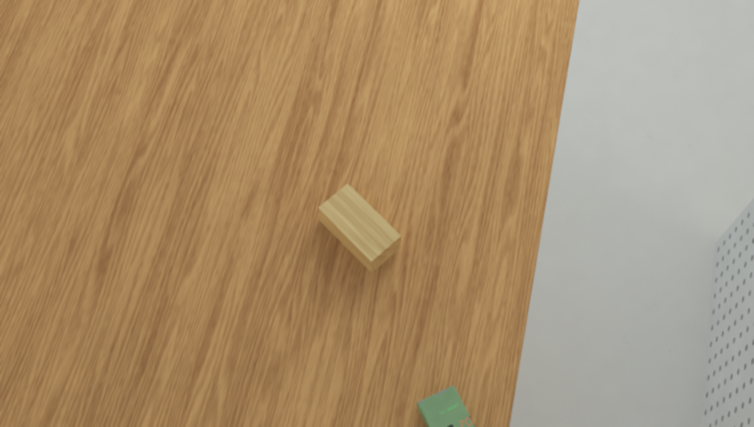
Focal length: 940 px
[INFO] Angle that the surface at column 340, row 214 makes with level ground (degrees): 0 deg
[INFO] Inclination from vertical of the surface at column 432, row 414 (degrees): 90 deg
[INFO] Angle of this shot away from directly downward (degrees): 24 deg
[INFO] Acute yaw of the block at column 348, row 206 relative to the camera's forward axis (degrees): 43 deg
